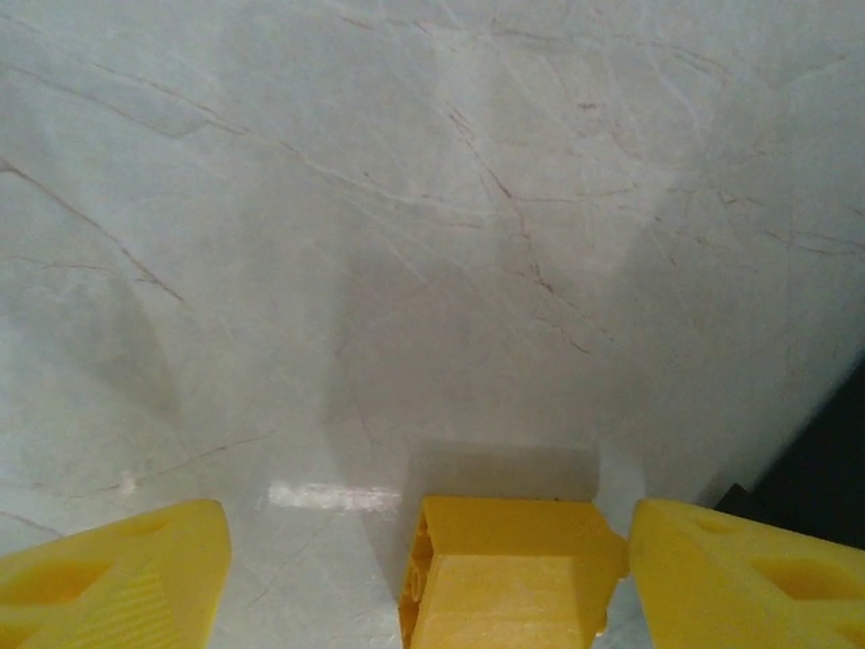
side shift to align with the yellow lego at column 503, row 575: 14mm right
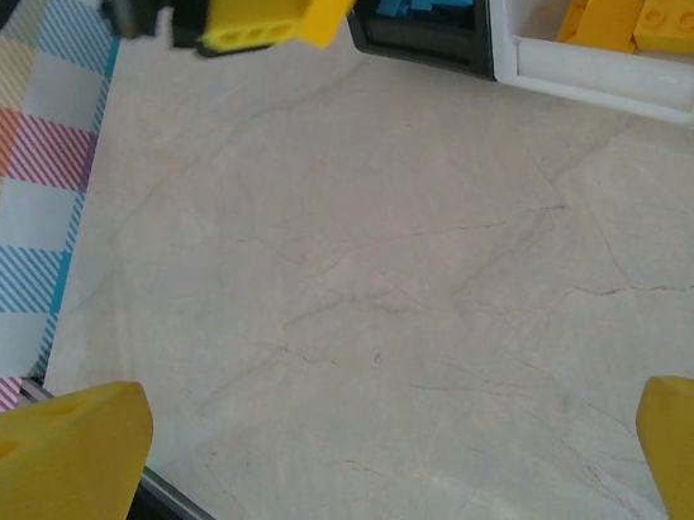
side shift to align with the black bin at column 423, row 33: 22mm right
